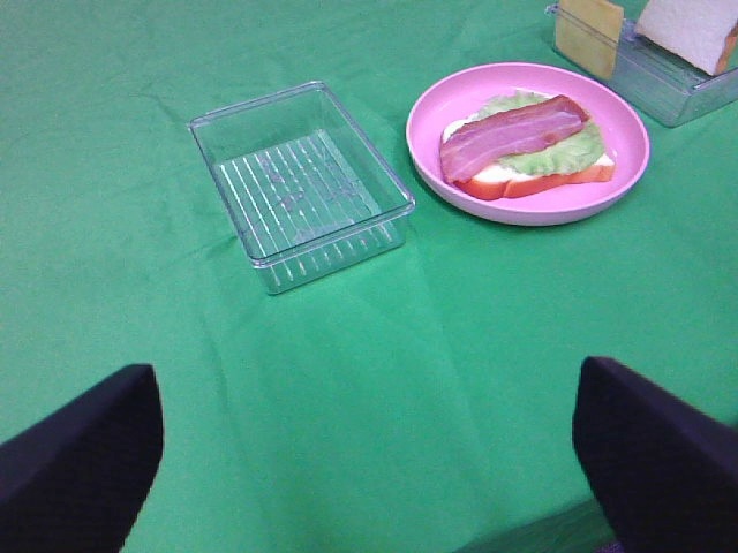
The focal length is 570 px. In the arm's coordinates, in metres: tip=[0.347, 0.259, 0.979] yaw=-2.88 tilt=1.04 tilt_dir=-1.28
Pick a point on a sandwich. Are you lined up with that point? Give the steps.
Sandwich: pixel (532, 143)
Going straight down, the gripper lands: below the picture
Error right in the picture ≈ 0.140 m
Error up in the picture ≈ 0.336 m
Picture right, in the arm's axes = (cos(yaw), sin(yaw)) = (cos(-2.88), sin(-2.88)) = (-0.966, -0.259)
Picture up, in the arm's axes = (-sin(yaw), cos(yaw)) = (0.259, -0.966)
Move = error right × picture right + error up × picture up = 0.140 × (-0.966, -0.259) + 0.336 × (0.259, -0.966) = (-0.048, -0.361) m
Target = tip + move = (0.347, 0.259) + (-0.048, -0.361) = (0.299, -0.102) m
Length of the move = √((-0.048)² + (-0.361)²) = 0.364 m
Lined up (within 0.02 m)? 0.364 ≥ 0.02, so no
